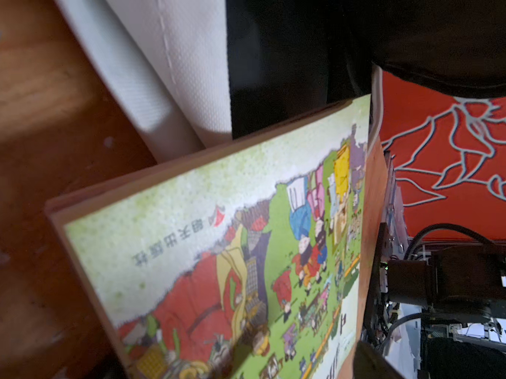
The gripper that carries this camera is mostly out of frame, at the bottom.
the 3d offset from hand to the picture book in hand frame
0.3 in to the left, 1.6 in up and 0.4 in forward.
